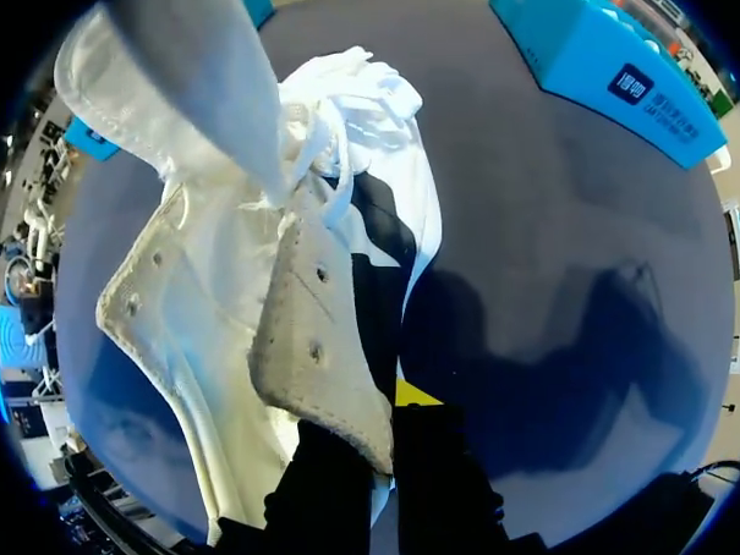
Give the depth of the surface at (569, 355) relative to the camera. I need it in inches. ~5.8 in
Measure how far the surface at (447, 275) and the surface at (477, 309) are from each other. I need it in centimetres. ~3.2 cm
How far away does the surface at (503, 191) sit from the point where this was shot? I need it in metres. ~0.171 m
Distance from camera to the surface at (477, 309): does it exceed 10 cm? Yes
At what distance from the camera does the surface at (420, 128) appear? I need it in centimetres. ~18.6 cm
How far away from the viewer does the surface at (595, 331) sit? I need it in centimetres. ~14.6 cm
